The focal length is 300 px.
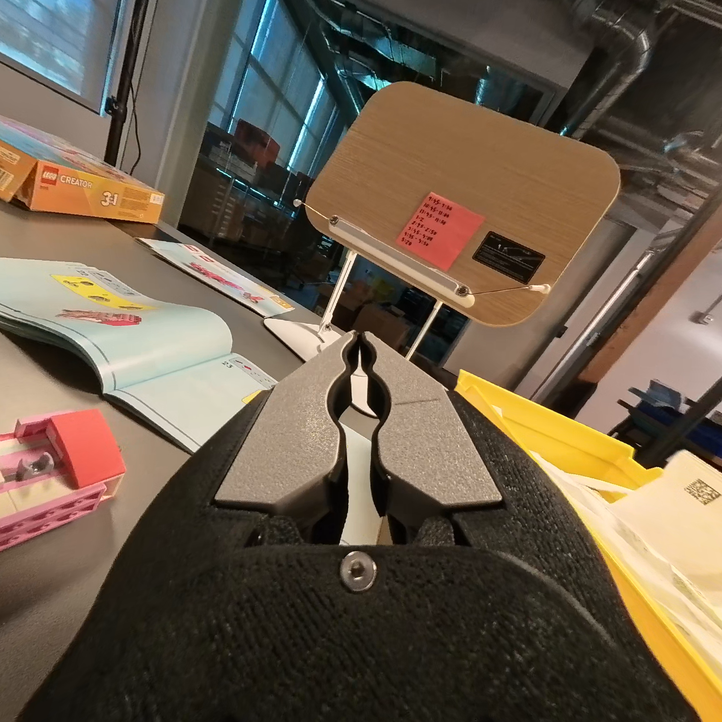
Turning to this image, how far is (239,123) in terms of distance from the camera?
3.500m

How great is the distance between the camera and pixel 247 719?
0.037m

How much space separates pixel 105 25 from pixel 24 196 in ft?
11.705

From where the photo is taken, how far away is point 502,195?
363mm

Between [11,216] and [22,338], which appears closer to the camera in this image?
[22,338]

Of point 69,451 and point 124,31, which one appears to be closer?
point 69,451

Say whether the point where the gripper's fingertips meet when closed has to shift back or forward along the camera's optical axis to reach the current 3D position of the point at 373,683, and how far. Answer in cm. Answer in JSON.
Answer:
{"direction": "back", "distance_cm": 11.4}

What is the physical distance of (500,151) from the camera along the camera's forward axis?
1.210ft

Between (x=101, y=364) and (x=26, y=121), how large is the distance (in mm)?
3536

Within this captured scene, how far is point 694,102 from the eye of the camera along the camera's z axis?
88.06 inches

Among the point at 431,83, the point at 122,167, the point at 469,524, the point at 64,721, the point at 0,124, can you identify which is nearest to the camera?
the point at 64,721

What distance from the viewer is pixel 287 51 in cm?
386.5

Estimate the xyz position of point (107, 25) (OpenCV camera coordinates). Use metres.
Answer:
(-2.003, -2.657, 2.395)

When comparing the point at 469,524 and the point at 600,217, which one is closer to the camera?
the point at 469,524

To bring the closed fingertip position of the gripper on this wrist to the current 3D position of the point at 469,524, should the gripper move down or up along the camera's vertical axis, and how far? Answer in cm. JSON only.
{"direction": "down", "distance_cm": 4.6}

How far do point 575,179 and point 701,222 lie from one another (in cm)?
285.8

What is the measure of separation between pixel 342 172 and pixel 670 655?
0.505m

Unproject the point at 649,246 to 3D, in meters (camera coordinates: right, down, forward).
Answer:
(3.110, -1.238, 3.264)

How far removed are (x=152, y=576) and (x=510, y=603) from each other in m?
0.060

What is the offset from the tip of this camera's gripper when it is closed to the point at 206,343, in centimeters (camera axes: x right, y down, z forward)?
(-13.9, -0.2, 11.9)

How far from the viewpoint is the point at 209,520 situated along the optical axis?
6.2 centimetres

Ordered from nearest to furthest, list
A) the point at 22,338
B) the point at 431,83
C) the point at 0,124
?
the point at 22,338
the point at 0,124
the point at 431,83

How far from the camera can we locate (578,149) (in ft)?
1.137

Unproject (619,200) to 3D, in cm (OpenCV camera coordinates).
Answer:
(271.0, -167.9, 317.1)

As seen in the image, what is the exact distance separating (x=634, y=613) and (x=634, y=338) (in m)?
2.998

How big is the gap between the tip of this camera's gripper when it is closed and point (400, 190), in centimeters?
32.4

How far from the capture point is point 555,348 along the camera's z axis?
371.5 centimetres
